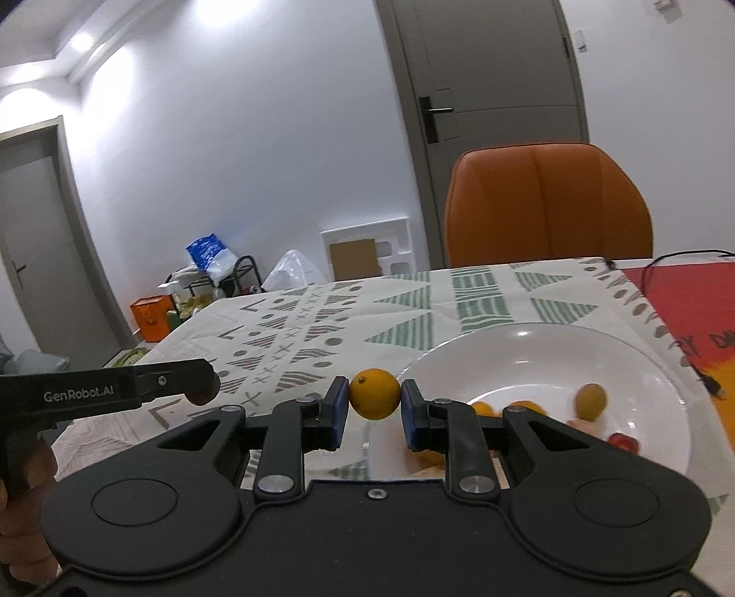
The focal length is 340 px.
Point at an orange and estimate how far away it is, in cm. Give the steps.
Pixel: (375, 395)
Edges: (375, 368), (375, 420)
Span in the image = 420 - 368 = 52 px
Actual span ≈ 2.1 cm
Depth = focal length · actual span / span in the image = 340 · 2.1 / 52 = 13.7 cm
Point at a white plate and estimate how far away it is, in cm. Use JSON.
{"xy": [643, 368], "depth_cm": 18.9}
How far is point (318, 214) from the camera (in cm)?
179.0
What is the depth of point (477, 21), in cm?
116.1
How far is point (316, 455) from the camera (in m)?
0.24
